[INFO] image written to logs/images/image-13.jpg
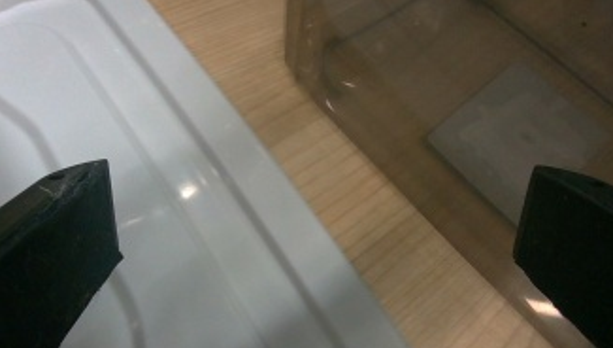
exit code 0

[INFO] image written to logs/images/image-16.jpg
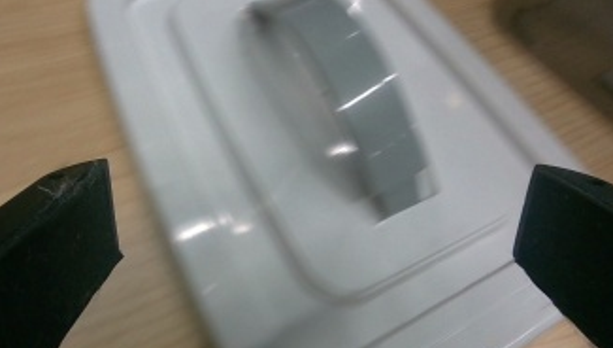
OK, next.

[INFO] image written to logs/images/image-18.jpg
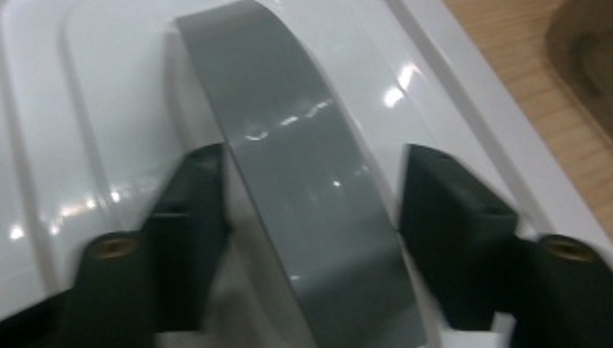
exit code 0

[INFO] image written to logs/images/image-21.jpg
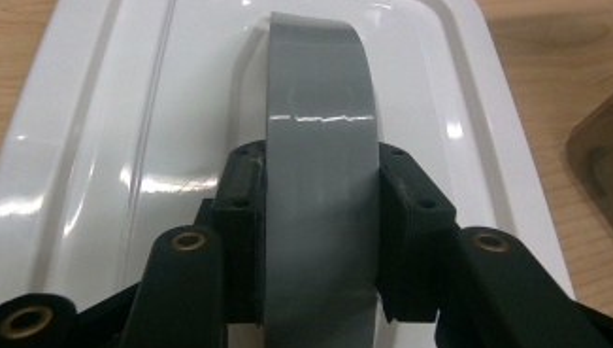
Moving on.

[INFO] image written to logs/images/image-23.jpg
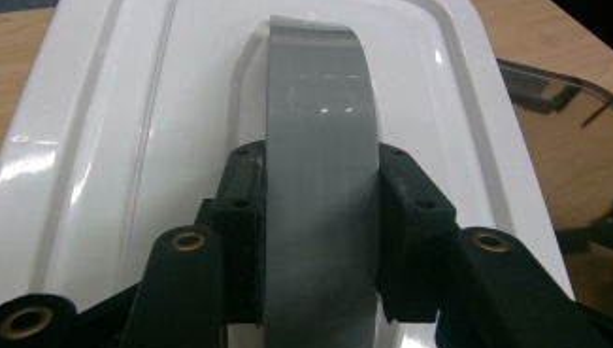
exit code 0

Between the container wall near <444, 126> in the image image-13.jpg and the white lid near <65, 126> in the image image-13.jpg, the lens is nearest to the white lid.
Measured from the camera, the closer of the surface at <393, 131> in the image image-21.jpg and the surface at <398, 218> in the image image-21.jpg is the surface at <398, 218> in the image image-21.jpg.
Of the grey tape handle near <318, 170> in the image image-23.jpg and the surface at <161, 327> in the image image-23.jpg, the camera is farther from the grey tape handle near <318, 170> in the image image-23.jpg.
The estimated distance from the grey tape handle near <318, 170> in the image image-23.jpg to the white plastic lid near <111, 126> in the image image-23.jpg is 0.070m.
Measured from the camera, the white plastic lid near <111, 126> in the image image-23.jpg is 0.119m away.
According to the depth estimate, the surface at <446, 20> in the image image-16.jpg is 0.242m from the camera.
